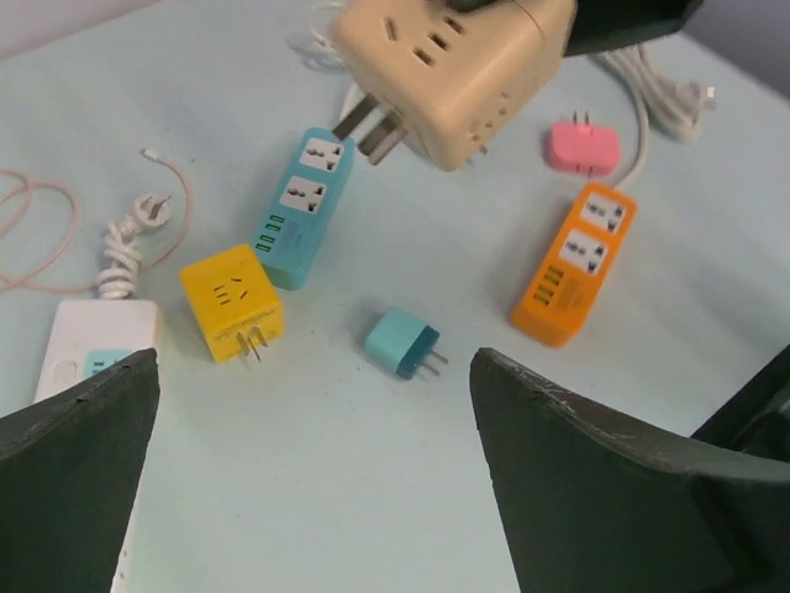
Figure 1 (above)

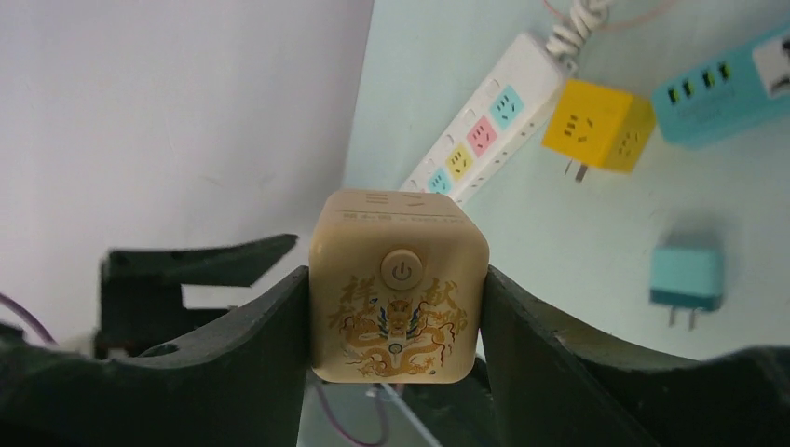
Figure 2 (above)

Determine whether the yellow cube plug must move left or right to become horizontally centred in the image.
left
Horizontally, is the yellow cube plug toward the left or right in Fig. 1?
left
